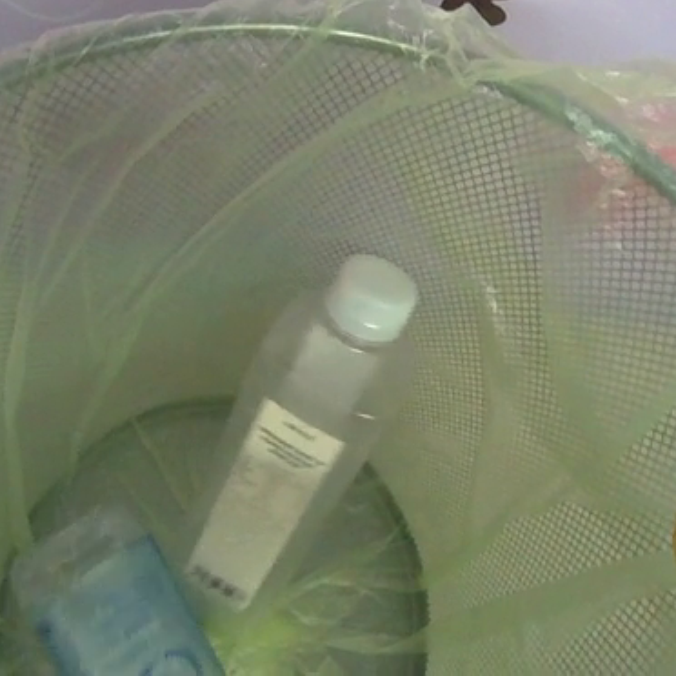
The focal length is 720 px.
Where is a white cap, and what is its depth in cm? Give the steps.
Pixel: (371, 302)
Opposite edges: (334, 280), (408, 320)
Span in pixels = sqrt((408 - 334)**2 + (320 - 280)**2) = 84 px
Physical span ~ 3.1 cm
Distance = focal length * physical span / span in pixels = 720 * 3.1 / 84 = 26.6 cm
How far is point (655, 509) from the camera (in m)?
0.225
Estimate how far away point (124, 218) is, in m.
0.224
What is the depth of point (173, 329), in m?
0.305
